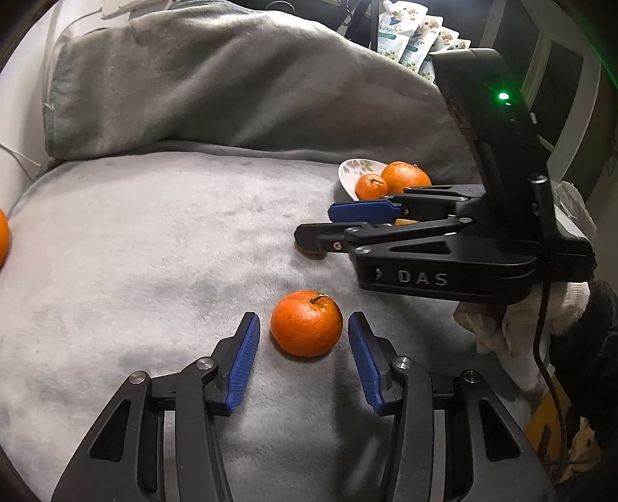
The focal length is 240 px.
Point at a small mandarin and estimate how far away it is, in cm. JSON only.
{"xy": [306, 323], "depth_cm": 11.8}
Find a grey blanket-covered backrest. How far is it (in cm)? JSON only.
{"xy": [232, 85], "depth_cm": 22.1}
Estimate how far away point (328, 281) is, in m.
0.182
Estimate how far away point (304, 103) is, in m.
0.268
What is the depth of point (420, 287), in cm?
8.8
